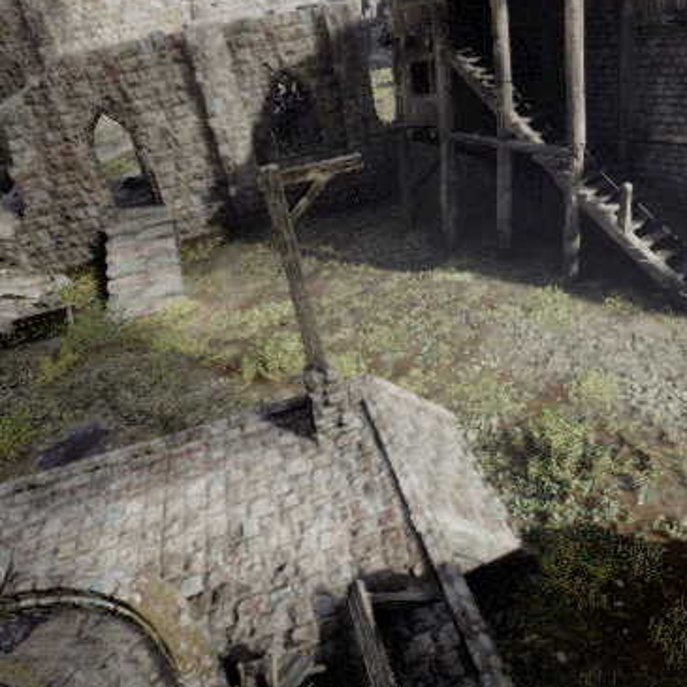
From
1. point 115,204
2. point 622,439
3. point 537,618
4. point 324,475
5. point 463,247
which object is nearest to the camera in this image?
point 537,618

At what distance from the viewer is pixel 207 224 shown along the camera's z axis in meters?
24.5

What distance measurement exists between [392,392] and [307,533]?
369 cm

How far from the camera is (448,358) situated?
14.8 meters

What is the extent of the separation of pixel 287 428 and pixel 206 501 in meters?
1.93

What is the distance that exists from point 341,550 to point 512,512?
3466 mm

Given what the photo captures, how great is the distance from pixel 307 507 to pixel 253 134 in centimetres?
1737

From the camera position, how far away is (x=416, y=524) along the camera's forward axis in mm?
8818

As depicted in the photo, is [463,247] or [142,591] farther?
[463,247]

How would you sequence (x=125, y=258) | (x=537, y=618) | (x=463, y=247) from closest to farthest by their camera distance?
(x=537, y=618) → (x=463, y=247) → (x=125, y=258)

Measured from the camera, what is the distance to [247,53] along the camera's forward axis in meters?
21.6

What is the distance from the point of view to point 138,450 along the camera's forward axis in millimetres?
11567

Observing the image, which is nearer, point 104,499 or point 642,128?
point 104,499

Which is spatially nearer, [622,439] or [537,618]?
[537,618]

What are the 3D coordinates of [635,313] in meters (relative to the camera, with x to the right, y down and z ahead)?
(7.42, -0.80, 14.70)

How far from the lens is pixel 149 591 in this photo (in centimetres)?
802

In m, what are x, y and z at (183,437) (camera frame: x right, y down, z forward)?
(-2.91, 1.68, 11.62)

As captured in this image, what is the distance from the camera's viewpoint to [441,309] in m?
16.9

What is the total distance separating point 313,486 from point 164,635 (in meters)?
3.18

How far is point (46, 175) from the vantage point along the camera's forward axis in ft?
73.7

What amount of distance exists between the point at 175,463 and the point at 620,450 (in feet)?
26.9

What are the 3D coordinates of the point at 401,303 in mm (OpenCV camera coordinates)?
(1770, -1223, 17593)

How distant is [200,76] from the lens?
2133cm
